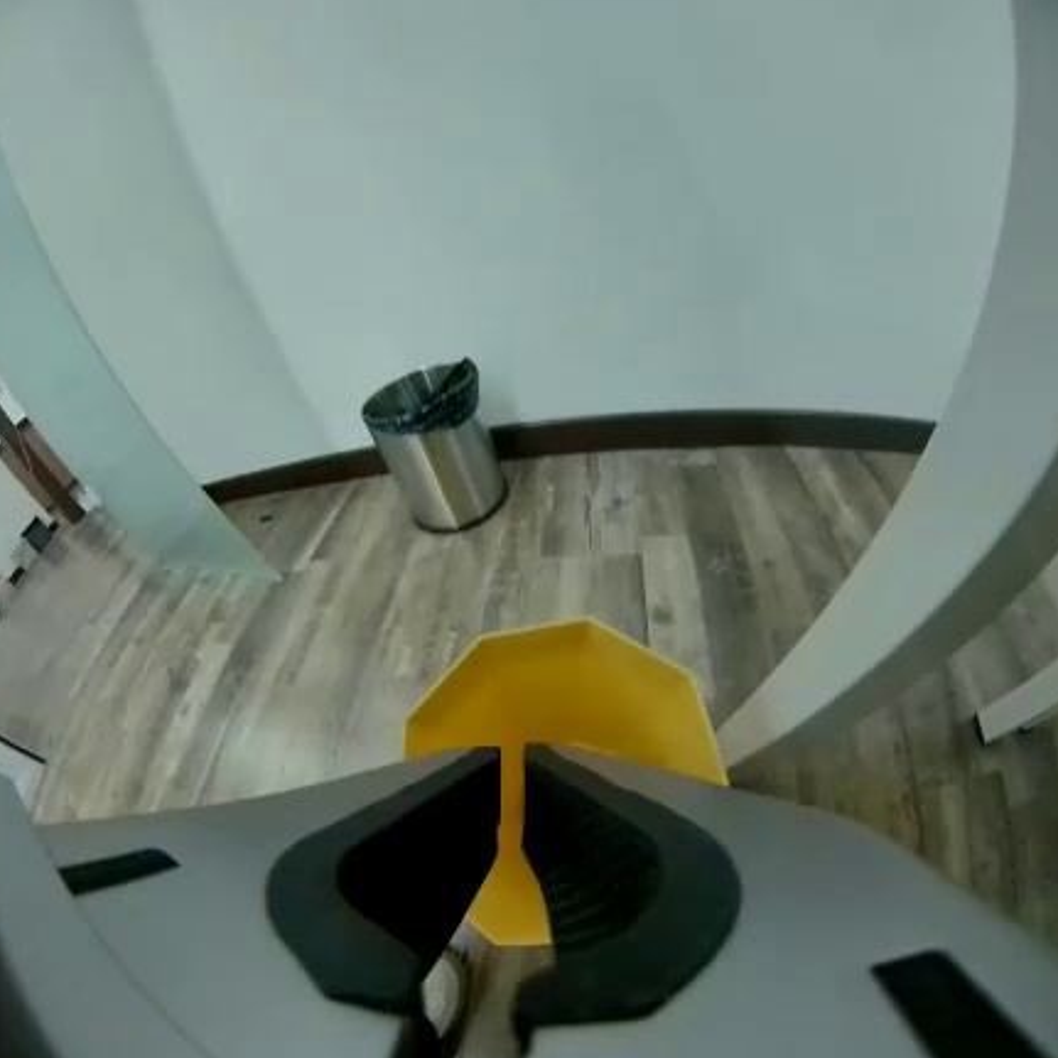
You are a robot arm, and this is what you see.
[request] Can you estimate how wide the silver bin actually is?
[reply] 21.2 centimeters
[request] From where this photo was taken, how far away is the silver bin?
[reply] 66.3 centimeters
